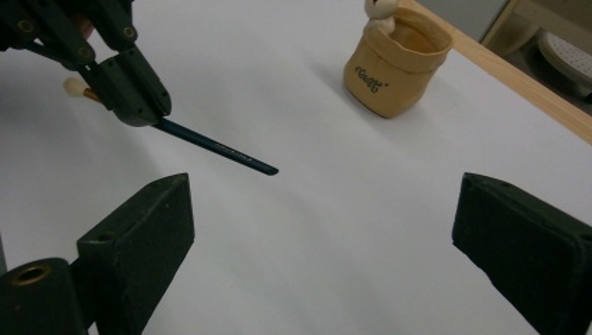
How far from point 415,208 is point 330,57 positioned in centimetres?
20.4

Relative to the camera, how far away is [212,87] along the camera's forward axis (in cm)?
30.3

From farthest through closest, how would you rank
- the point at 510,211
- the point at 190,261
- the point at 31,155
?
the point at 31,155 → the point at 190,261 → the point at 510,211

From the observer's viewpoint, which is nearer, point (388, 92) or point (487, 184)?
point (487, 184)

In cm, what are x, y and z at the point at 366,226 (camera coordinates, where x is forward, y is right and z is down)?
(23.4, 5.5, 4.6)

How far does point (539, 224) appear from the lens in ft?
0.22

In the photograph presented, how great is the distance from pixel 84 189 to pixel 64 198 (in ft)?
0.04

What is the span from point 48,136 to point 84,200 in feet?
0.24

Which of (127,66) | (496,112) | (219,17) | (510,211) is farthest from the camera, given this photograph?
(219,17)

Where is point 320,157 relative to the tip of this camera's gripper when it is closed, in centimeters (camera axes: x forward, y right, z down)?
(15.6, 1.3, -1.6)

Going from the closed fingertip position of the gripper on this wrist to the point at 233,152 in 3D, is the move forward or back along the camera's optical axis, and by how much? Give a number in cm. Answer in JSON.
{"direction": "forward", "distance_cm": 5.5}

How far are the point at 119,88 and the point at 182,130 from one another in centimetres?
3.8

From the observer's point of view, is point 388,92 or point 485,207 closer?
point 485,207

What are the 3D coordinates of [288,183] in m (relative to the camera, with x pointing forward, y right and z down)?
(0.248, -0.006, 0.013)

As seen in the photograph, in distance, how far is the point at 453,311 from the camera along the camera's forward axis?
20.5 cm

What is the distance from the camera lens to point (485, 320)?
0.20 m

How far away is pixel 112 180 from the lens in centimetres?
23.0

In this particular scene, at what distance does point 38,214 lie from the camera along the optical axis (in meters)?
0.21

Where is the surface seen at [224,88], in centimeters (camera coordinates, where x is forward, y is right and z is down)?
(30.4, -7.1, -7.9)

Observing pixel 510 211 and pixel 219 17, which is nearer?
pixel 510 211

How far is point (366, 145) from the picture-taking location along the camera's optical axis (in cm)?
28.4

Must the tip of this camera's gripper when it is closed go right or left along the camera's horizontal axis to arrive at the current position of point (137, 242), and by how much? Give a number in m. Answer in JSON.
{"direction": "left", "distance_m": 0.043}

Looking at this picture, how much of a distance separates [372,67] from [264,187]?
0.15 meters

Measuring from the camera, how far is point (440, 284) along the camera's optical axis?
0.22m

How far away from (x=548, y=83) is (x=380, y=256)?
1.80 metres

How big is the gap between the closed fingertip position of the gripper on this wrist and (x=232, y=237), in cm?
12.4

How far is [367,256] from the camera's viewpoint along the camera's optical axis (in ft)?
0.72
